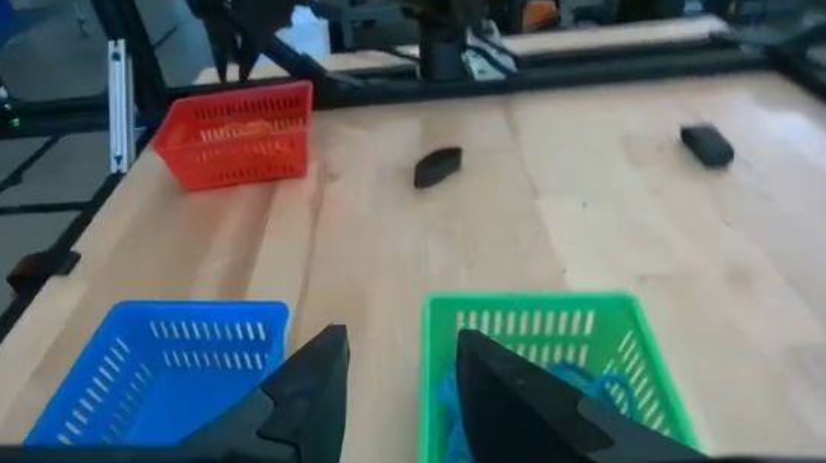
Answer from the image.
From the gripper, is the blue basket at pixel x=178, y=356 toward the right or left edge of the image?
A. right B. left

B

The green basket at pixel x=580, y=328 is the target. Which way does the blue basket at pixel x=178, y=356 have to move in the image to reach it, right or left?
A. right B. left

A

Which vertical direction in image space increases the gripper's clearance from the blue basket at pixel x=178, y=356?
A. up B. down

A

